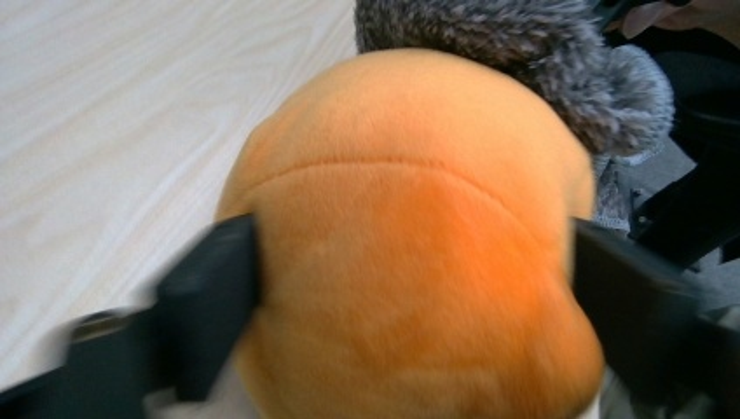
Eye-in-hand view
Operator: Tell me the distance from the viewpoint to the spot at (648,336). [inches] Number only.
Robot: 2.5
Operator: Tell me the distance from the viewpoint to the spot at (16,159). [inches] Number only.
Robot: 6.7
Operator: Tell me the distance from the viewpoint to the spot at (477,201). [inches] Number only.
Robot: 2.9
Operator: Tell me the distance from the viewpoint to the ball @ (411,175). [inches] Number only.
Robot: 3.0
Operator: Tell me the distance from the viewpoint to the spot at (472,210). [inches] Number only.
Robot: 2.9
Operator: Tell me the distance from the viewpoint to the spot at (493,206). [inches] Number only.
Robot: 2.9
